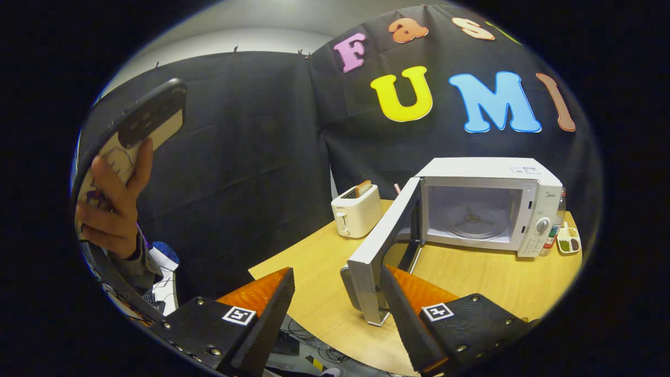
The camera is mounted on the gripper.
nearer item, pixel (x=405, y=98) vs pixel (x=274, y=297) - pixel (x=274, y=297)
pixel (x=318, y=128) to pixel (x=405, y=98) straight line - 61.4 centimetres
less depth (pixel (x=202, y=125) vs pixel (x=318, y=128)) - pixel (x=202, y=125)
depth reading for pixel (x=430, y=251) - 46.2 centimetres
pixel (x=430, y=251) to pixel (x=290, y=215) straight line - 80.5 centimetres
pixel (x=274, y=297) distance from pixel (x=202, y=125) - 95.8 centimetres
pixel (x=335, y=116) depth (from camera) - 107.5 centimetres
